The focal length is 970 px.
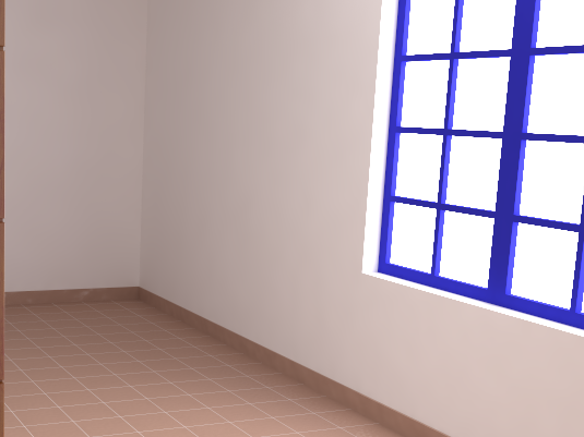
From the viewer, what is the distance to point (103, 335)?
6251 mm

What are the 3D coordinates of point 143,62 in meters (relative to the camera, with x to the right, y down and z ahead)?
(-1.12, -1.18, 7.36)

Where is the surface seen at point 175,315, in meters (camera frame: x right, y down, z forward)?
(-0.84, 0.70, 6.91)

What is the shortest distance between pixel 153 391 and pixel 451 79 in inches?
85.5

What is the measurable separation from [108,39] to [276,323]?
9.12 ft

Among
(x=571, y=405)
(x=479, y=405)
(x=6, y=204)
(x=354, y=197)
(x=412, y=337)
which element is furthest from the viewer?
(x=6, y=204)

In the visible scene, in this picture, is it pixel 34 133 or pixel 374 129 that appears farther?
pixel 34 133

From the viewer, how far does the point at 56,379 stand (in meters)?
5.14

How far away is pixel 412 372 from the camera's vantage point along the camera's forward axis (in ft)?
15.0

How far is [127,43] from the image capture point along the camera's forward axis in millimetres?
7276

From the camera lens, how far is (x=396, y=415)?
4.65 m

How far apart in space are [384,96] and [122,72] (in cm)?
301

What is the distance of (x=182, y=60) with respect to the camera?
6.78 m

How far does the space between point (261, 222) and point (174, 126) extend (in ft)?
4.76

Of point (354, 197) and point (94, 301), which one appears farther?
point (94, 301)

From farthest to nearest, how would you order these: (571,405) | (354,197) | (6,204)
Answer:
(6,204) > (354,197) > (571,405)

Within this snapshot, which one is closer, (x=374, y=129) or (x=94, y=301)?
(x=374, y=129)

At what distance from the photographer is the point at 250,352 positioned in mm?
5925

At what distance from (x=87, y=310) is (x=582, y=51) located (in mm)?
4274

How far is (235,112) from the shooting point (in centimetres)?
611

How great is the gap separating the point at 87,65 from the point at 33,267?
155cm

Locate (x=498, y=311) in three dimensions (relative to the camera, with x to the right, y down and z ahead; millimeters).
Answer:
(849, 388, 4106)

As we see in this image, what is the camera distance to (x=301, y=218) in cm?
542
